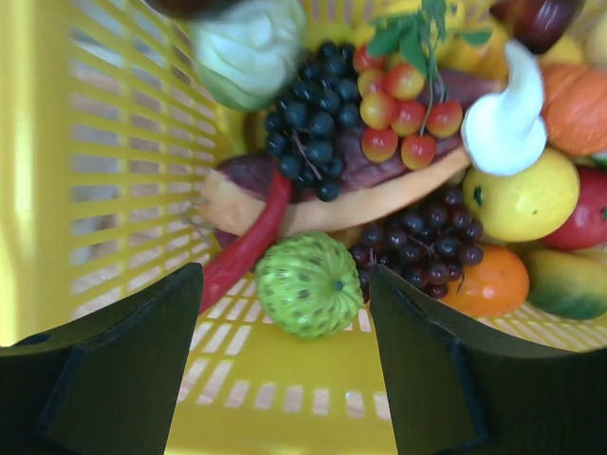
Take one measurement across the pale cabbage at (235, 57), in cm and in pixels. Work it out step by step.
True span: about 7.7 cm
Endpoints: (194, 64), (302, 47)
Span in pixels = sqrt((302 - 194)^2 + (64 - 47)^2) = 109 px
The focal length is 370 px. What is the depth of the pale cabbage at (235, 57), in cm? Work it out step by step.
Distance from the camera = focal length * true span / span in pixels = 370 * 7.7 / 109 = 26.1 cm
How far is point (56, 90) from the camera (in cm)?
16.9
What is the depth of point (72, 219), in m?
0.186
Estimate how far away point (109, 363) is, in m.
0.078
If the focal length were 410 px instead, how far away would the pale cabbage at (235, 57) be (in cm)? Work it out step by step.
Distance from the camera = focal length * true span / span in pixels = 410 * 7.7 / 109 = 29.0 cm
